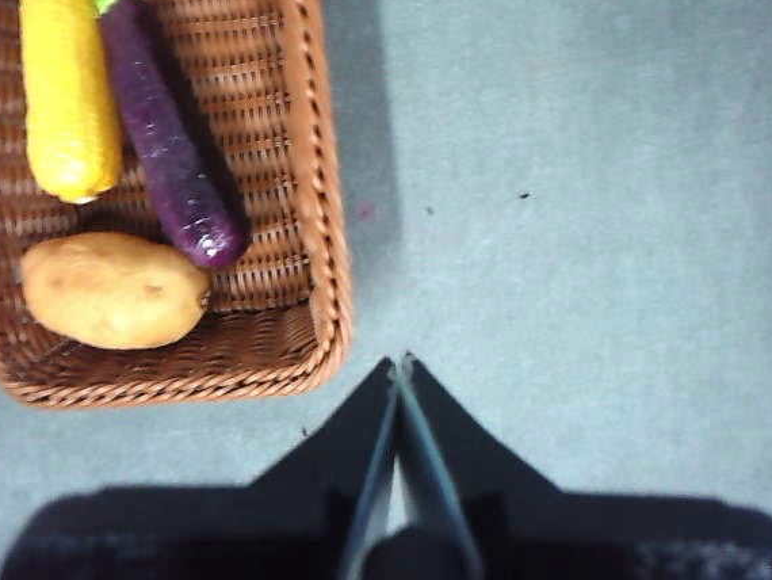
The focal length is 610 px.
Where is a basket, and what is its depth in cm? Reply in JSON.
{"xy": [263, 133], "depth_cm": 34.3}
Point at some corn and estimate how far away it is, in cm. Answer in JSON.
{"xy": [65, 72], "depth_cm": 29.9}
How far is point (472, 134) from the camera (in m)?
0.340
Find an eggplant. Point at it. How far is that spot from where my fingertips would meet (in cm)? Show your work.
Where the fingertips would meet: at (405, 370), depth ≈ 13.4 cm
Eggplant: at (165, 132), depth ≈ 30.1 cm
Ahead = object depth - fingertip depth = 30.1 - 13.4 = 16.7 cm
Right of the fingertips ≈ -11.8 cm
Down from the fingertips ≈ -8.5 cm
Total distance = sqrt(ahead^2 + right^2 + down^2) = sqrt(16.7^2 + (-11.8)^2 + (-8.5)^2) = 22.1 cm
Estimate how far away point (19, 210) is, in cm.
32.0
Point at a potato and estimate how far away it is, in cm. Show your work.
Location: (114, 289)
Opposite edges: (114, 232), (114, 348)
Size in pixels = 348 - 232 = 116 px
Physical size ≈ 6.0 cm
Distance = focal length * physical size / size in pixels = 610 * 6.0 / 116 = 31.6 cm
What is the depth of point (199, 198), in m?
0.301
